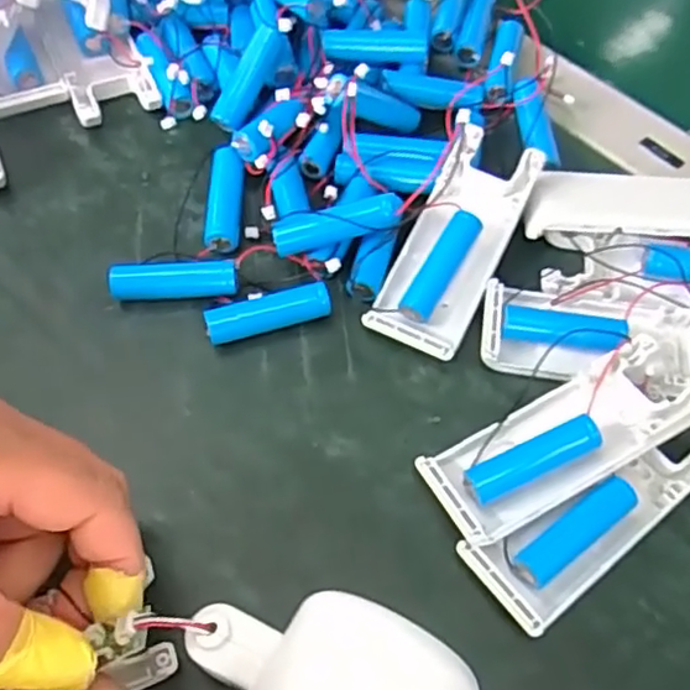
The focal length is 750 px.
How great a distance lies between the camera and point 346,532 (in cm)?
27.0

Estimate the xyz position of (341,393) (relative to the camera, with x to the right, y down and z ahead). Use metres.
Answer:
(-0.001, 0.020, 0.300)

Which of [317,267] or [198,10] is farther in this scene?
[198,10]

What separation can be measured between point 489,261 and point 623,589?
0.143 meters

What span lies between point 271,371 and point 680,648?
0.181m

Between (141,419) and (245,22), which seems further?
(245,22)

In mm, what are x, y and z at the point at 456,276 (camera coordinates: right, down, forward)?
(47, -29, 317)

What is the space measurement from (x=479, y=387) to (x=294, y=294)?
0.084 m

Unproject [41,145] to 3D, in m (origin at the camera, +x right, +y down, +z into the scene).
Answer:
(-0.142, -0.094, 0.363)

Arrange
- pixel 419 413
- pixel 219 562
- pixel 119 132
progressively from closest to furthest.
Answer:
pixel 219 562 < pixel 419 413 < pixel 119 132

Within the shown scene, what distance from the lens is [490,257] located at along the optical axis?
32.2cm

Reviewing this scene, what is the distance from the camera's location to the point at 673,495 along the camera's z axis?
271mm

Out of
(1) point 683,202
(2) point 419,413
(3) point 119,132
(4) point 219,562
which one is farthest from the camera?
(3) point 119,132

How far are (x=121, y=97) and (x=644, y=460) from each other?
0.293 metres

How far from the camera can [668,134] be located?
0.368 m

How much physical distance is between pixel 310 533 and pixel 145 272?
12.5cm

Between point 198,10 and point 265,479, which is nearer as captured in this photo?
point 265,479

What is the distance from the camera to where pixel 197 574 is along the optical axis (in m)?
0.265

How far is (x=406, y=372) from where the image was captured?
30.3 centimetres

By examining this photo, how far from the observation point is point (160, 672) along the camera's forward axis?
0.768 ft

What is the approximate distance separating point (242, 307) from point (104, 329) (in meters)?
0.057

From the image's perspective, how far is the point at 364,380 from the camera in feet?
0.993

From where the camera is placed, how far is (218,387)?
0.984 feet
